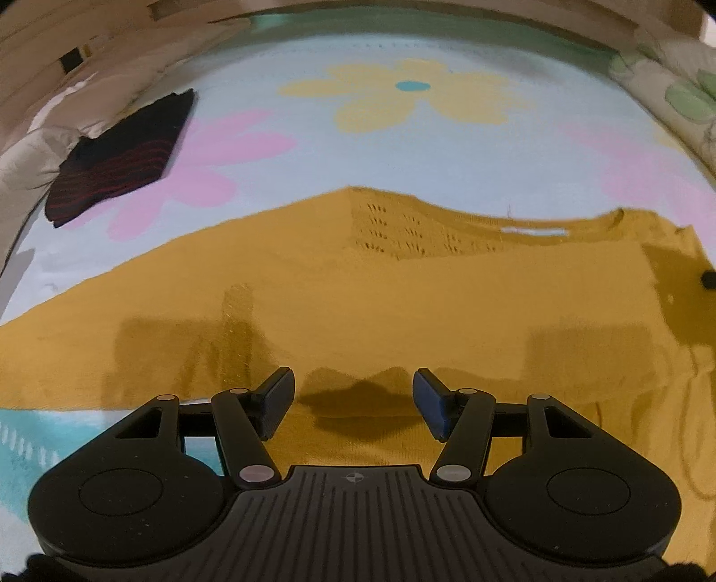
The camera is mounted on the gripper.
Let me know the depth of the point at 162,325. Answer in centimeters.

19.3 cm

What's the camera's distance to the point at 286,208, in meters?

0.246 m

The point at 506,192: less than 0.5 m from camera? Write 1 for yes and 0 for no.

1

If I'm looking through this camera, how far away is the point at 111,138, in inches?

13.8 in

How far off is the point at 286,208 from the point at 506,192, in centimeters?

18.2 cm

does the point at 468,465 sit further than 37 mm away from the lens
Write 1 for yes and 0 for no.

1

